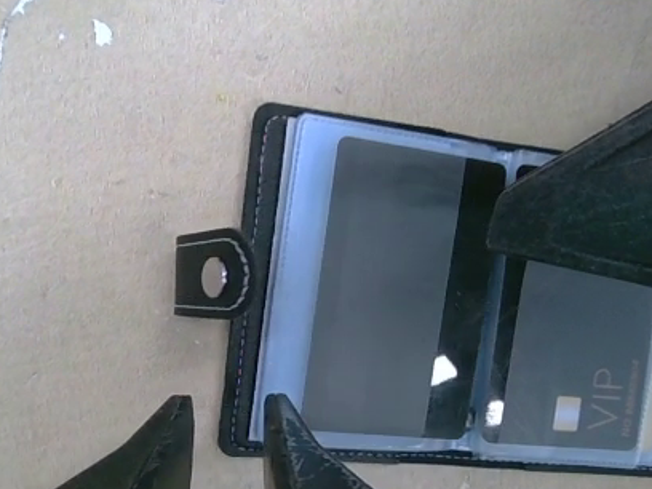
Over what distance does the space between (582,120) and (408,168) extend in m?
0.067

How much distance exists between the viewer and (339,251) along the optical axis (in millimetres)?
181

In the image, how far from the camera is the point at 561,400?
0.659 feet

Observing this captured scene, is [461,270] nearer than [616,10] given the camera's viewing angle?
Yes

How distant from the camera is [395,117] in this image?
196 millimetres

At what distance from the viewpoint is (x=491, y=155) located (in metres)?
0.194

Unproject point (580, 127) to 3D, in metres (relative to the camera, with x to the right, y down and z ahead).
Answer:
(0.082, -0.037, 0.213)

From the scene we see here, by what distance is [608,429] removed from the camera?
8.06 inches

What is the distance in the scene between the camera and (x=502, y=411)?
0.642 feet

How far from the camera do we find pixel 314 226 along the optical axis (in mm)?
178

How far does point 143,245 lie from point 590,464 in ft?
0.518

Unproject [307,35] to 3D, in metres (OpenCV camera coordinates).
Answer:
(-0.006, -0.061, 0.189)

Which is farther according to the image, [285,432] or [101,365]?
[101,365]

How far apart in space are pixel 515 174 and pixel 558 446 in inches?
3.42

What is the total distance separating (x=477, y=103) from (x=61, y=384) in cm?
15.2

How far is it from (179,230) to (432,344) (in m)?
0.083

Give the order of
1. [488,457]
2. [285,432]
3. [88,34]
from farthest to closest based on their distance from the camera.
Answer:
[488,457] > [88,34] > [285,432]

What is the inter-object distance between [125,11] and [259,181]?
0.060 m

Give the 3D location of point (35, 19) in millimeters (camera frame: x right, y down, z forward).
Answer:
(-79, -61, 168)

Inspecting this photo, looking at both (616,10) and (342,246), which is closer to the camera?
(342,246)

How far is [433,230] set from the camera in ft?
0.618

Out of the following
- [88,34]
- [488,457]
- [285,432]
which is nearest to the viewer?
[285,432]

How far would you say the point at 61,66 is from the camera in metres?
0.170
